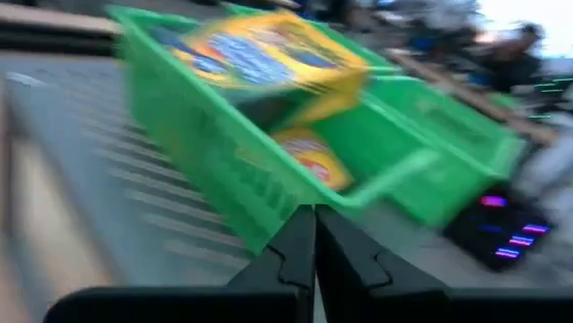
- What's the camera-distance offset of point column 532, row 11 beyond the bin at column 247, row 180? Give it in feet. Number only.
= 10.4
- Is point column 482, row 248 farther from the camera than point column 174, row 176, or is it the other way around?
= point column 482, row 248
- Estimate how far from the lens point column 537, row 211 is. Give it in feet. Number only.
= 6.3
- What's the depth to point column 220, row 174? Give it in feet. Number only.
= 0.5
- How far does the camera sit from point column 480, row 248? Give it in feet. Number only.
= 6.9
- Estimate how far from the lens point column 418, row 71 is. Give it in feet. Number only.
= 7.6
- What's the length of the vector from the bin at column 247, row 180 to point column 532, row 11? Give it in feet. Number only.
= 14.0
